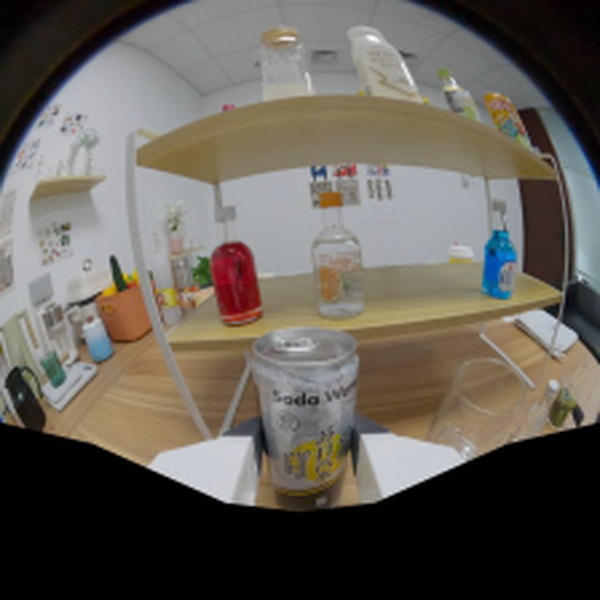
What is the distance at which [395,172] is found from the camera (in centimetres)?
167.9

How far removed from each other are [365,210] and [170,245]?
1.519 m

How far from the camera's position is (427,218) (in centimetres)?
179.2

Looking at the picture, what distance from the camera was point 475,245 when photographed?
5.987ft

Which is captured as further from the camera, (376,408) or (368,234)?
(368,234)

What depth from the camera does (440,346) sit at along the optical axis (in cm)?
38.2

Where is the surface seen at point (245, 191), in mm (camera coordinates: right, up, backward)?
(-470, 942, -1807)

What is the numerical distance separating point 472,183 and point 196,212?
262.4cm

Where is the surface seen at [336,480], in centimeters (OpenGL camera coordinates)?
(2.0, -9.9, -10.0)

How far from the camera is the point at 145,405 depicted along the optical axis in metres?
0.302

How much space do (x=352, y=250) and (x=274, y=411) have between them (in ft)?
0.401

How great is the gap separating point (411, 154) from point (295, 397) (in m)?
0.293

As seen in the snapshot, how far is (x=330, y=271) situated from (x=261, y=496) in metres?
0.227

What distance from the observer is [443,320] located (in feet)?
0.521

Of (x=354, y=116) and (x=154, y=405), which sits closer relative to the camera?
(x=354, y=116)

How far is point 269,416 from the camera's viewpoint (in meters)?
0.095

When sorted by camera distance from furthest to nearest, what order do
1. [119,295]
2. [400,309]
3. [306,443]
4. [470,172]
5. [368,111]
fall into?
[119,295], [470,172], [400,309], [368,111], [306,443]

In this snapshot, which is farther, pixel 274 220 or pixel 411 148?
pixel 274 220

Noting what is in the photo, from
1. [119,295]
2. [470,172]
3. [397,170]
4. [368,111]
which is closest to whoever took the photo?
[368,111]

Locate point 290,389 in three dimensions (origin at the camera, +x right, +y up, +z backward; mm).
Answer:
(-4, -34, -87)

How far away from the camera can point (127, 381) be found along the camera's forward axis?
36.4 cm

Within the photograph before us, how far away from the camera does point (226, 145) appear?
0.165 metres

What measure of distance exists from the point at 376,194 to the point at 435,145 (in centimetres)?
181.6
